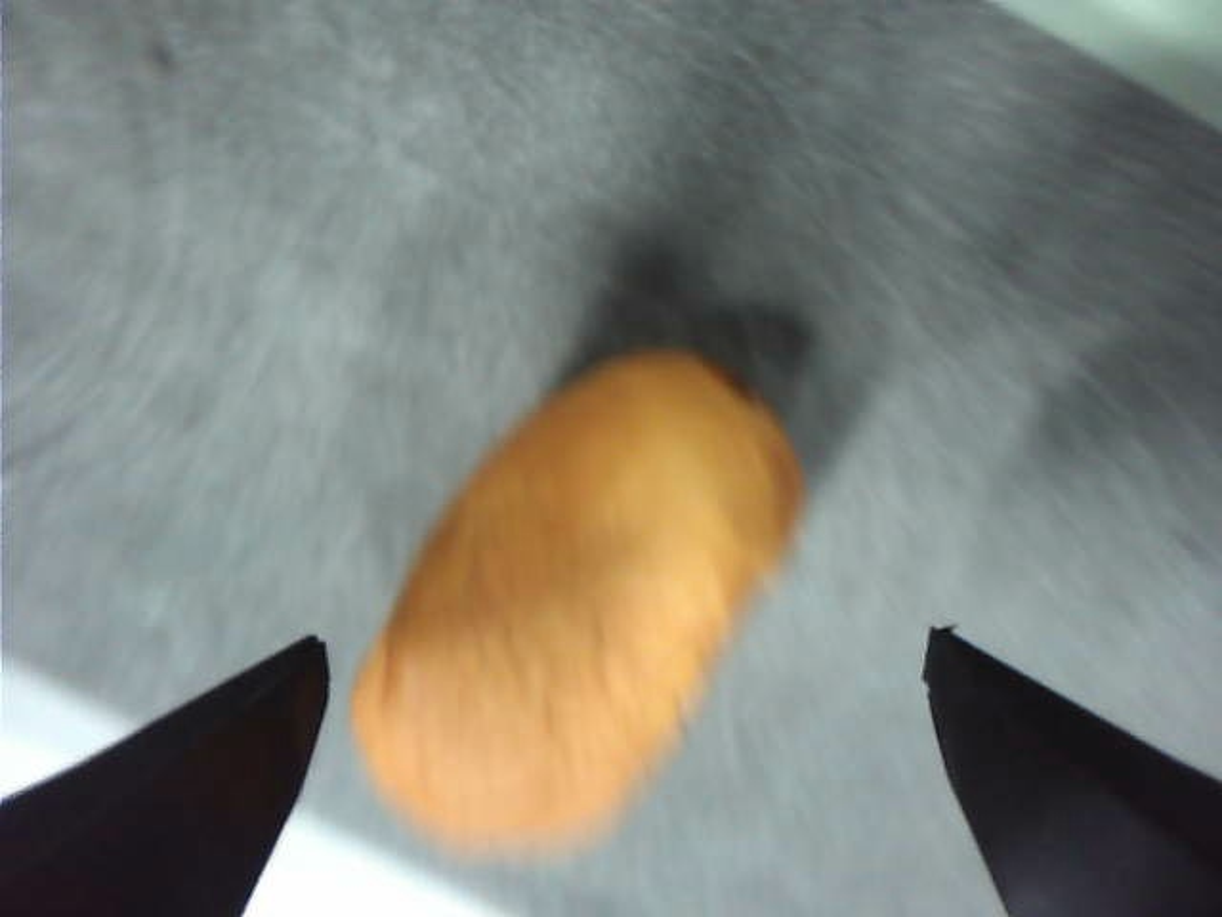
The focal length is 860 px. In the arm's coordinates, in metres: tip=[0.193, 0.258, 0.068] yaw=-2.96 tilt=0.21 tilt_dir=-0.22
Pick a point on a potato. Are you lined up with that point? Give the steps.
Potato: pixel (583, 595)
Where the gripper would land: (634, 660)
Gap right in the image ~ -0.007 m
Gap up in the image ~ 0.009 m
Image right, in the arm's axes = (cos(yaw), sin(yaw)) = (cos(-2.96), sin(-2.96)) = (-0.984, -0.181)
Image up, in the arm's axes = (-sin(yaw), cos(yaw)) = (0.181, -0.984)
Move = gap right * image right + gap up * image up = -0.007 * (-0.984, -0.181) + 0.009 * (0.181, -0.984) = (0.009, -0.008) m
Target = tip + move = (0.193, 0.258) + (0.009, -0.008) = (0.202, 0.250) m
Length of the move = sqrt(0.009**2 + (-0.008)**2) = 0.012 m
Lined up (within 0.02 m)? 0.012 < 0.02, so yes
